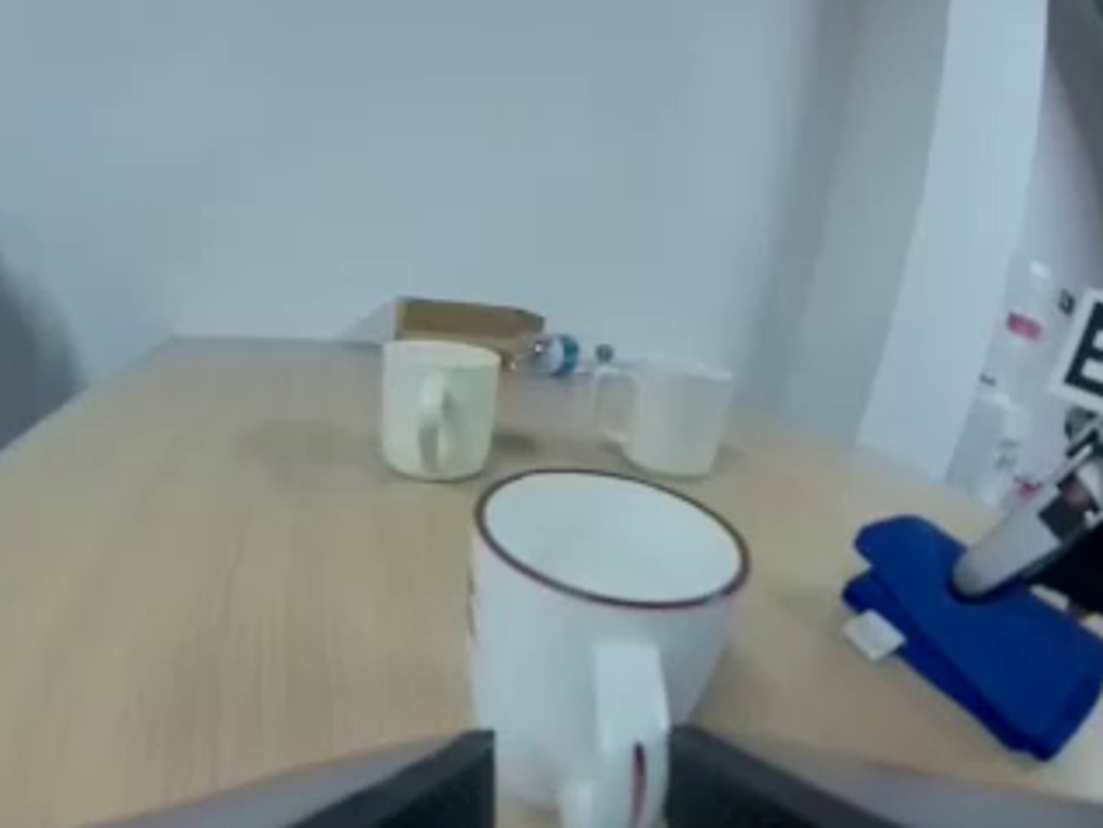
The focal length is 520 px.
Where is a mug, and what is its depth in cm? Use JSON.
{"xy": [440, 387], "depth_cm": 32.4}
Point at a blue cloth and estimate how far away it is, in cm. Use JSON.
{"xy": [1010, 652], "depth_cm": 20.5}
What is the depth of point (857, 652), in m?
0.257
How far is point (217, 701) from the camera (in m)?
0.168
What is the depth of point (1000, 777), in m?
0.174
